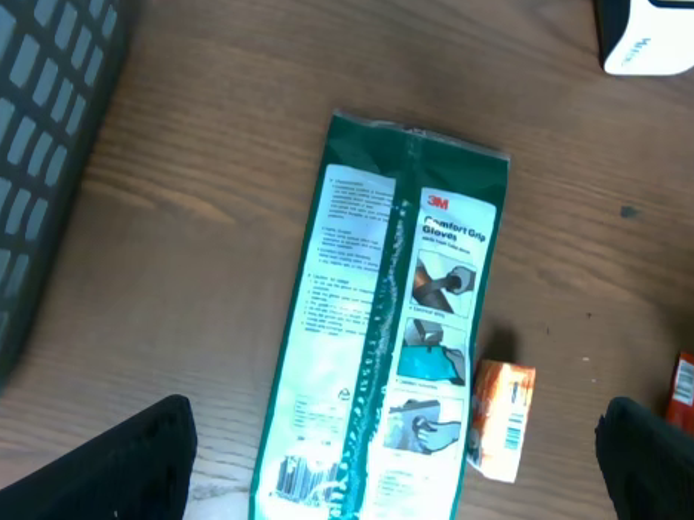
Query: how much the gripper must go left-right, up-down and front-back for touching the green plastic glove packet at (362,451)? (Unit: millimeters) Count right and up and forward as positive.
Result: [-20, -179, +152]
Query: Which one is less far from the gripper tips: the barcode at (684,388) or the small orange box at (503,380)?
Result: small orange box
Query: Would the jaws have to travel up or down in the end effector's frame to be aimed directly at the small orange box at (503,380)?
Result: down
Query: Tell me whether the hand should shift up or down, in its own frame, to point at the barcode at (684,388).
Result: down
